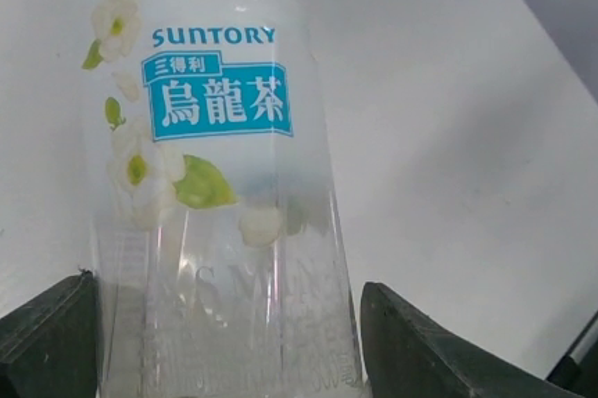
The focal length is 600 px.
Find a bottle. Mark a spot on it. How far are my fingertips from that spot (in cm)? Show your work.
Where the fingertips would meet: pixel (233, 290), depth ≈ 14.9 cm
Bottle: pixel (233, 383), depth ≈ 11.6 cm
Forward = object depth − fingertip depth = 11.6 − 14.9 = -3.3 cm
Right of the fingertips ≈ 0.1 cm
Down from the fingertips ≈ 1.4 cm
Distance = √(forward² + right² + down²) = √((-3.3)² + 0.1² + 1.4²) = 3.6 cm
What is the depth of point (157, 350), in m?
0.12
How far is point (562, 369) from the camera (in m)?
0.46
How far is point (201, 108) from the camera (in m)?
0.13
